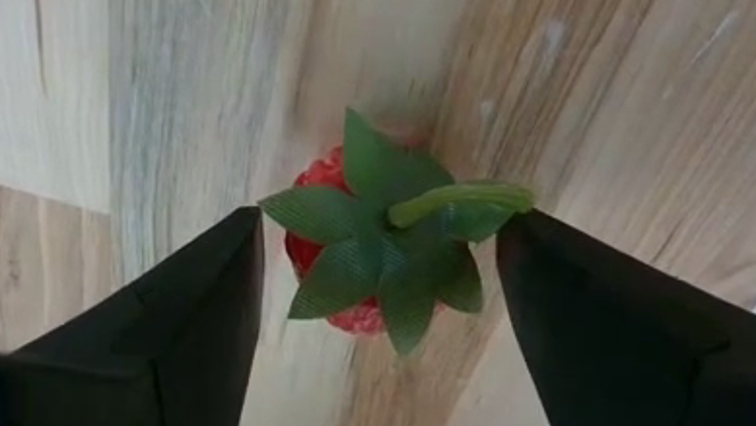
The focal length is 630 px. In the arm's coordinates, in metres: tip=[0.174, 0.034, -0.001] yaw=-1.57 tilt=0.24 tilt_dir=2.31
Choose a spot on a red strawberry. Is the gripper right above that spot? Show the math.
Red strawberry: pixel (372, 248)
Where the gripper would land: (377, 233)
Gap right in the image: about 0.000 m
Gap up in the image: about 0.006 m (as if seen from straight overhead; perspective puts the point's pixel below the landing spot)
Image right, in the arm's axes = (cos(yaw), sin(yaw)) = (cos(-1.57), sin(-1.57)) = (0.001, -1.000)
Image up, in the arm's axes = (-sin(yaw), cos(yaw)) = (1.000, 0.001)
Move = gap right * image right + gap up * image up = 0.000 * (0.001, -1.000) + 0.006 * (1.000, 0.001) = (0.006, 0.000) m
Target = tip + move = (0.174, 0.034) + (0.006, 0.000) = (0.180, 0.034) m
Distance to move = sqrt(0.006^2 + 0.000^2) = 0.006 m
Lined up (within 0.02 m)? 0.006 < 0.02, so yes
